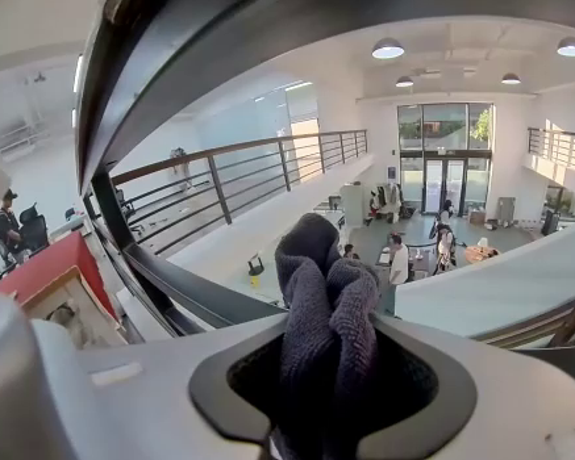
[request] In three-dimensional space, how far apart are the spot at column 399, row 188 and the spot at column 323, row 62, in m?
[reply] 5.04
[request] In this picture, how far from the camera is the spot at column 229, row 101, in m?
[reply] 5.45
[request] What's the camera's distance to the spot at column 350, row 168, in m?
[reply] 4.76
